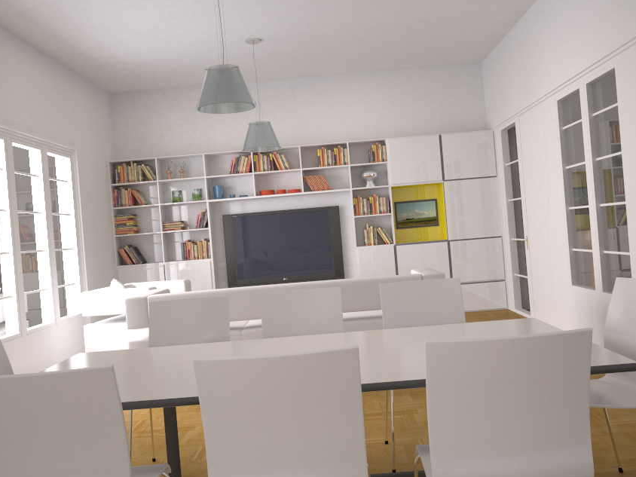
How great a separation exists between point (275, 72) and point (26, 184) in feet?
12.3

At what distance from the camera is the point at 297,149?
31.3ft

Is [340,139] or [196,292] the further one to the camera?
[340,139]

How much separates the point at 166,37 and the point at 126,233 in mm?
3181

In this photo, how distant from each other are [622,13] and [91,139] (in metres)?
6.44

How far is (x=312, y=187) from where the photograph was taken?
9.29 metres

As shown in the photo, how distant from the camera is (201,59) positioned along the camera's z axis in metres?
8.24

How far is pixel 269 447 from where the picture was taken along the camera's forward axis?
76.8 inches

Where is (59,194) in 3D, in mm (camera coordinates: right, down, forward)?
(-2963, -511, 7683)

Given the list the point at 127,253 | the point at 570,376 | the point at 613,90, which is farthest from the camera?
the point at 127,253

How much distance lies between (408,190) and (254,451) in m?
7.80

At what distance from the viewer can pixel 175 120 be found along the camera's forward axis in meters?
9.65

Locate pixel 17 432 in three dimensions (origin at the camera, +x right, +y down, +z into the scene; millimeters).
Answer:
(-869, 560, 1945)

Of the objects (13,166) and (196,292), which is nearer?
(196,292)

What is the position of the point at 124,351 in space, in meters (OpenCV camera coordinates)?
(-1.00, 0.58, 3.47)

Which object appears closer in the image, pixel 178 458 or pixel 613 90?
pixel 178 458

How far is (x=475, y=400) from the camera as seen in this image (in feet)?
6.31

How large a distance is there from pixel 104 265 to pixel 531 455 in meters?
7.71

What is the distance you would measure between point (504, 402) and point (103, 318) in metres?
7.53

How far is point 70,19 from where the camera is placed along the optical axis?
6.46m

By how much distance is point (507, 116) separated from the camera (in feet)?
27.5

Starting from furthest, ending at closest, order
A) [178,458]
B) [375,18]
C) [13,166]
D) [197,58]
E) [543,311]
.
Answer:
[197,58], [543,311], [375,18], [13,166], [178,458]

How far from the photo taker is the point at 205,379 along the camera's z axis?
191cm
